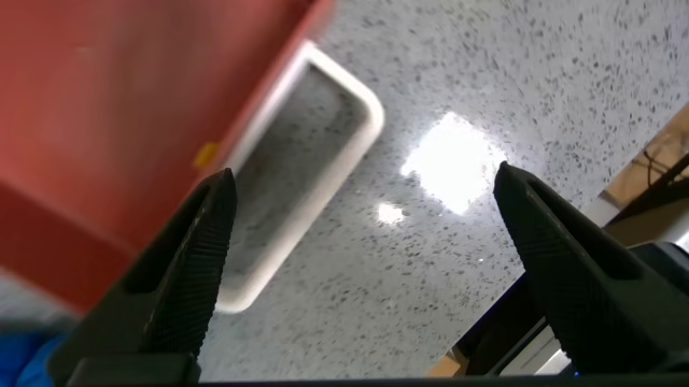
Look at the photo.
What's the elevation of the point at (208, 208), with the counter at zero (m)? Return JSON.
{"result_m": 0.12}
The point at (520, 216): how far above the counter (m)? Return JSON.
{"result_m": 0.12}
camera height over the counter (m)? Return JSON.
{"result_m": 0.21}
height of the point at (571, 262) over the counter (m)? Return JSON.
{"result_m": 0.14}
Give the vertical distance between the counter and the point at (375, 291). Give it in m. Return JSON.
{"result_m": 0.00}
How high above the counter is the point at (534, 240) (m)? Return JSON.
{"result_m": 0.12}
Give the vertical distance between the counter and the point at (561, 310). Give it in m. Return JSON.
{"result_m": 0.14}
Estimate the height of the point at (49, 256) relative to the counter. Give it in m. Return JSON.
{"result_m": 0.04}
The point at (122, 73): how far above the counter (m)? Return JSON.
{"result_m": 0.00}
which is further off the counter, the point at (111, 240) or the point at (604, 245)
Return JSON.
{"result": "point at (604, 245)"}
